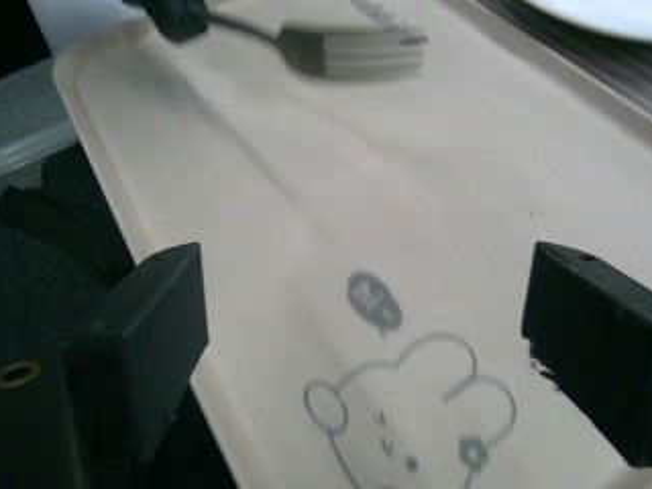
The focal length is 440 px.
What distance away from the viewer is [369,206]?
230 mm

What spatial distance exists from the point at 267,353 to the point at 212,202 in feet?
0.293

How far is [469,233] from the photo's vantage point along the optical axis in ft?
0.718

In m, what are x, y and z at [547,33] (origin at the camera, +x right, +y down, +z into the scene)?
(0.149, -0.143, 0.297)

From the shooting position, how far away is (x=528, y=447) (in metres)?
0.169

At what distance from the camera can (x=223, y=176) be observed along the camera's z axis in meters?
0.246

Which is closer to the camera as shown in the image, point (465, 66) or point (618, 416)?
point (618, 416)

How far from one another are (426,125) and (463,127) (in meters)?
0.021

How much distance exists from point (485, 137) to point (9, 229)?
0.879 feet

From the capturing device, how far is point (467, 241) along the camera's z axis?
0.217 meters

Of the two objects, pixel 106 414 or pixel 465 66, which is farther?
pixel 465 66

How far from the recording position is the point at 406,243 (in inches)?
8.58

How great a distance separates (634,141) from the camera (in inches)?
9.57

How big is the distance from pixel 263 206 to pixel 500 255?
4.75 inches

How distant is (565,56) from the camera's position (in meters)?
0.285

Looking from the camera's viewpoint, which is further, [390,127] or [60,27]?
[60,27]

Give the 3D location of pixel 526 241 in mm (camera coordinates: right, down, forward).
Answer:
(98, -2, 215)

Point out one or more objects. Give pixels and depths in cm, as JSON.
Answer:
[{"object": "fork", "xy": [357, 51], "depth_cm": 29.5}]
